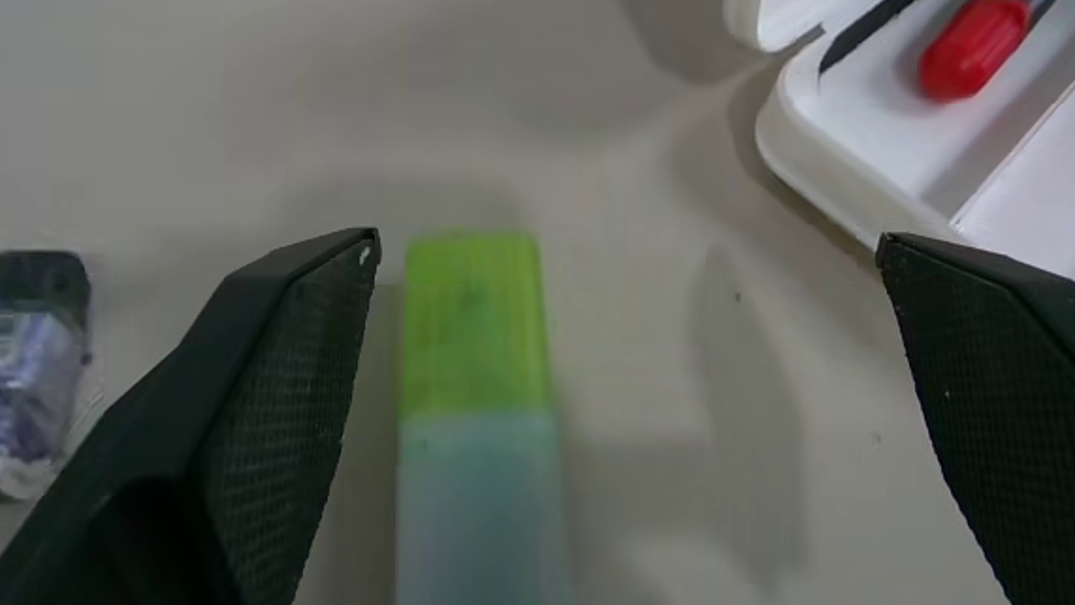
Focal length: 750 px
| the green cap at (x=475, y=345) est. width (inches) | 0.9 |
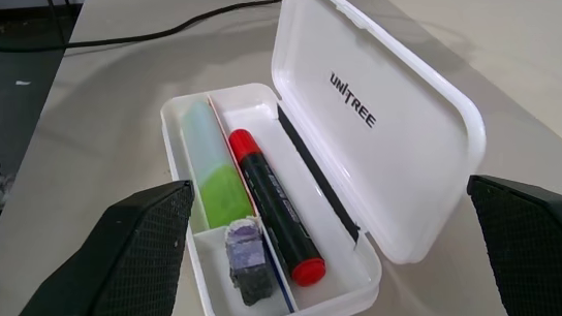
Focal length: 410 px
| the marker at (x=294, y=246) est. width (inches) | 0.6 |
